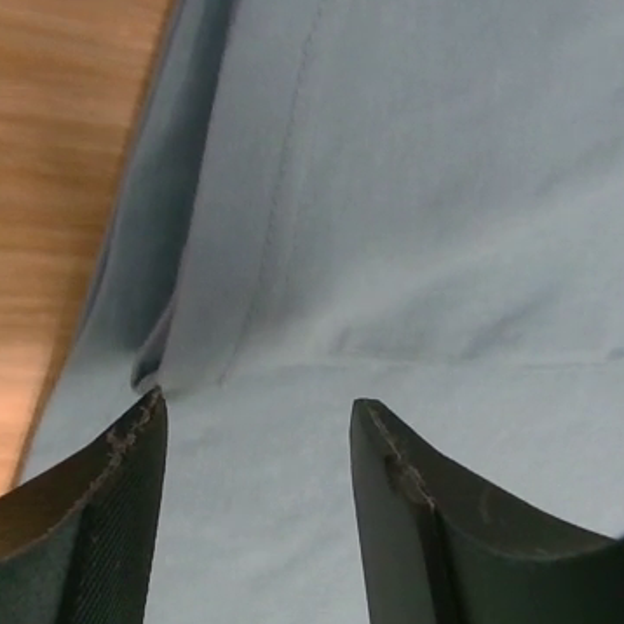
[INFO] the cloth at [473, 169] offset from fingertips along pointing direction (cm): 6
[INFO] required lateral move for the cloth: right
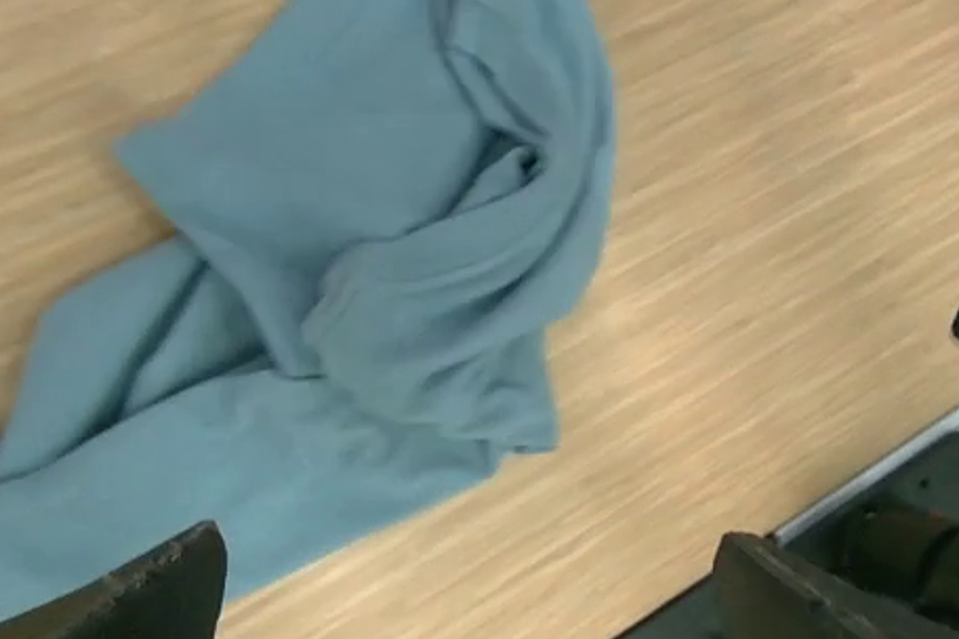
[INFO] the cloth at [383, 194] offset from fingertips along pointing direction (cm): 24
[INFO] required lateral move for the cloth: left
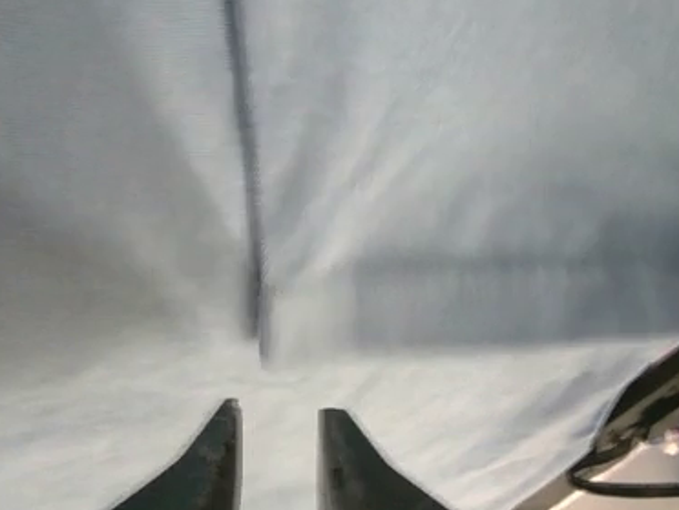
[INFO] the cloth at [457, 145] offset from fingertips along pointing direction (cm): 6
[INFO] required lateral move for the cloth at [457, 145]: right
